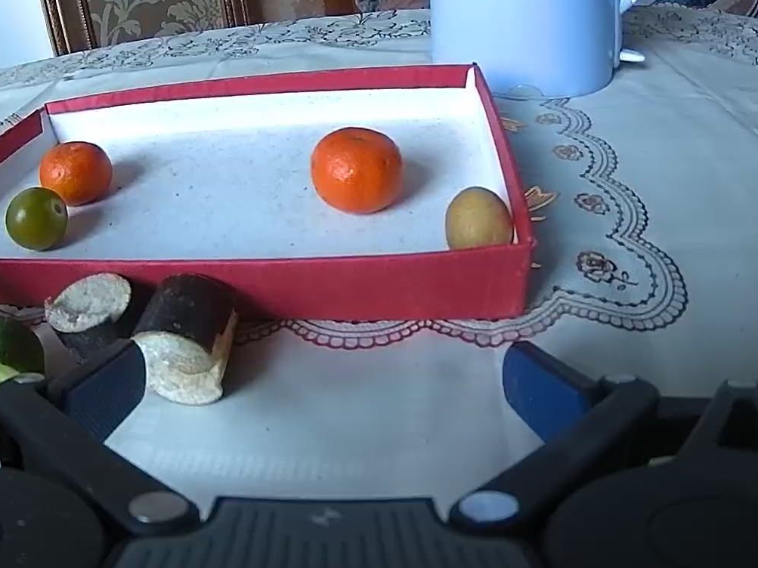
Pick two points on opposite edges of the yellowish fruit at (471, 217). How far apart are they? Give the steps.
Actual size ≈ 2.6 cm
Edge pixels: (445, 220), (509, 213)
Apparent size = √((509 − 445)² + (220 − 213)²) = 64 px
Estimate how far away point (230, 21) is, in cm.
114.0
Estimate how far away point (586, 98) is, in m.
0.365
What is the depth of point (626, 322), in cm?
18.3
